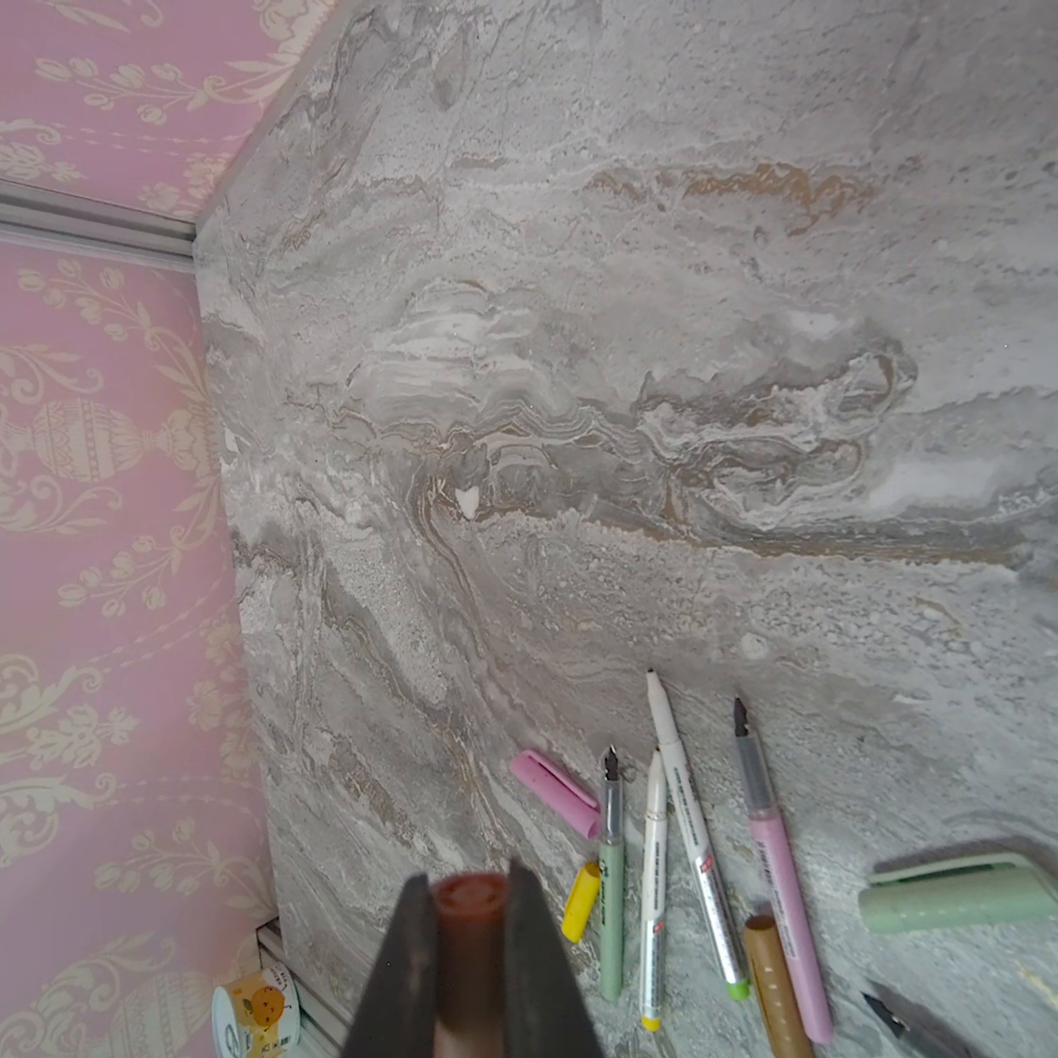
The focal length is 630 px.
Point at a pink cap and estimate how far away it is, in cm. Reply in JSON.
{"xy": [563, 794], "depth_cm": 32.5}
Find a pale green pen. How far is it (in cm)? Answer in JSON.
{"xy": [612, 763], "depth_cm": 30.4}
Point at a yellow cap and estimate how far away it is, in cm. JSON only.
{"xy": [587, 884], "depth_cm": 31.9}
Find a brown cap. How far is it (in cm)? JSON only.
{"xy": [775, 994], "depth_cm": 24.8}
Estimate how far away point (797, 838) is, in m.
0.247
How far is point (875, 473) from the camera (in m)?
0.216
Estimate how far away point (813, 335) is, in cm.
22.6
